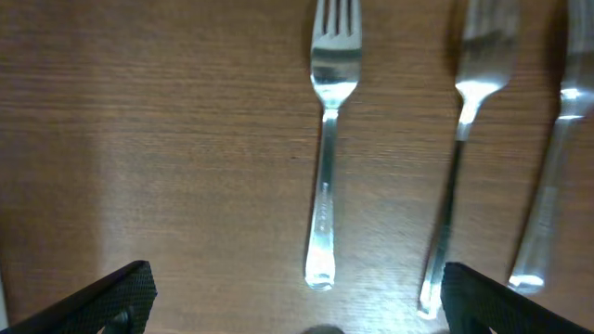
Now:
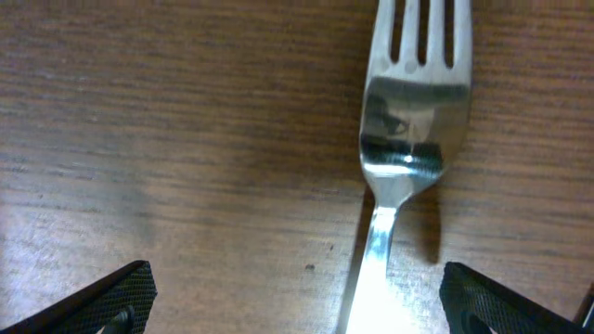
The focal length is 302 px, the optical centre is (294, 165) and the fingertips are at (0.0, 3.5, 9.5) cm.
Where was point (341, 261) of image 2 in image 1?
[310, 153]
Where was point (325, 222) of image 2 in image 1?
[299, 129]
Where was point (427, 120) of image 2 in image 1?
[343, 64]
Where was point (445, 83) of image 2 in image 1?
[348, 48]
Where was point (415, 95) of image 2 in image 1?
[337, 52]
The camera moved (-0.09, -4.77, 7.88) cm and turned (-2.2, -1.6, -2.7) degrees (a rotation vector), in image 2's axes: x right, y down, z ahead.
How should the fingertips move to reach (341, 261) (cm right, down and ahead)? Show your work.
In image 1: (310, 153)
Lens distortion: small
With the camera's turn undone = (310, 153) rotated by (2.2, 1.6, 2.7) degrees = (319, 142)
Disparity in y = 142 - 261 = -119 px
Pixels from centre = 142 - 165 = -23 px
Depth = (focal length * move down - pixels from centre * move ahead) / disparity = (302 * (-4.77) - (-23) * 7.88) / (-119) = (-1440.54 - (-181.24)) / (-119) = -1259.3 / (-119) = 10.6 cm
Right of the camera = (x - centre x) * depth / focal length = (341 - 294) * 10.6 / 302 = 1.6 cm
Down from the camera = (y - centre y) * depth / focal length = (261 - 165) * 10.6 / 302 = 3.4 cm
From the fingertips = (right, down, depth) - fingertips = (1.6, 3.4, 10.6) - (0.0, 3.5, 9.5) = (1.6, -0.1, 1.1) cm
Would closing now pinch that exact spot? maybe
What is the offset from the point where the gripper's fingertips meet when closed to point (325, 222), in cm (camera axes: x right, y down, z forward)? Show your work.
In image 1: (299, 129)
Lens distortion: small
With the camera's turn undone = (299, 129) rotated by (2.2, 1.6, 2.7) degrees = (309, 118)
Disparity in y = 118 - 222 = -104 px
Pixels from centre = 118 - 165 = -47 px
Depth = (focal length * move down - pixels from centre * move ahead) / disparity = (302 * (-4.77) - (-47) * 7.88) / (-104) = (-1440.54 - (-370.36)) / (-104) = -1070.18 / (-104) = 10.3 cm
Right of the camera = (x - centre x) * depth / focal length = (325 - 294) * 10.3 / 302 = 1.1 cm
Down from the camera = (y - centre y) * depth / focal length = (222 - 165) * 10.3 / 302 = 1.9 cm
From the fingertips = (right, down, depth) - fingertips = (1.1, 1.9, 10.3) - (0.0, 3.5, 9.5) = (1.1, -1.6, 0.8) cm
Would closing now pinch that exact spot? maybe
